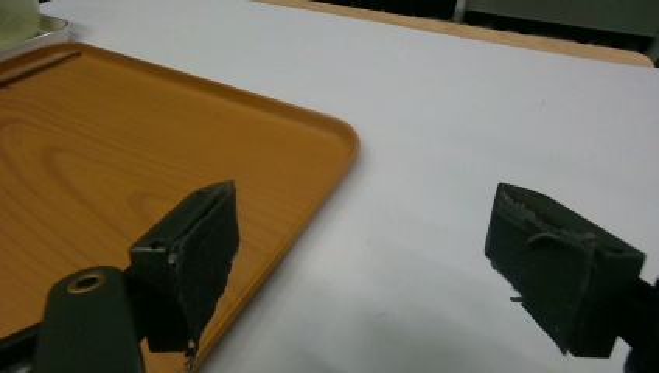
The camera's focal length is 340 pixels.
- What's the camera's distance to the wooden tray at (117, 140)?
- Approximately 0.255 meters.
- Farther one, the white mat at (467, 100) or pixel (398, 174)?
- The white mat at (467, 100).
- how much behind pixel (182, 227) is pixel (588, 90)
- Approximately 0.230 meters.
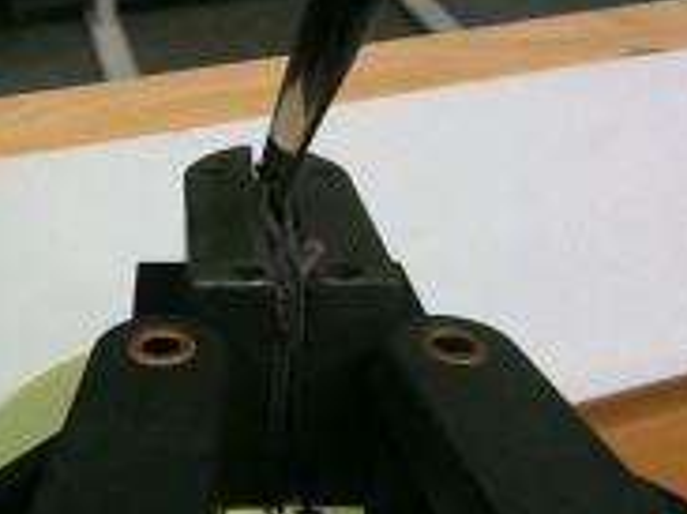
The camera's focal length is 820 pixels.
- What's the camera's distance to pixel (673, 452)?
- Approximately 0.328 meters.
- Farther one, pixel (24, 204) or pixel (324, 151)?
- Pixel (324, 151).
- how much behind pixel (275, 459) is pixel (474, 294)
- Approximately 0.295 meters.
